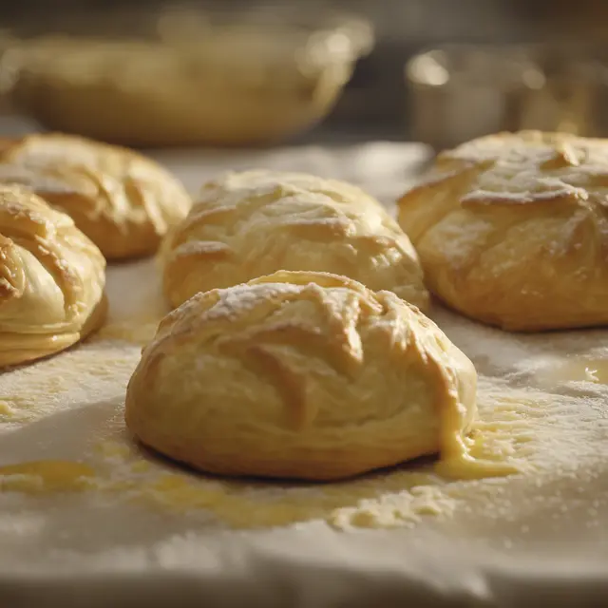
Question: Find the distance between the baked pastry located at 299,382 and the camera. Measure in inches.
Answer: 15.1in.

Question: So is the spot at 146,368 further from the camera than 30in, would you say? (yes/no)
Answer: No.

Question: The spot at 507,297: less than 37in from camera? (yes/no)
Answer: Yes.

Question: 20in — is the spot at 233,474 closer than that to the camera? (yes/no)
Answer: Yes.

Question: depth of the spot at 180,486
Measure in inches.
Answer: 15.2in.

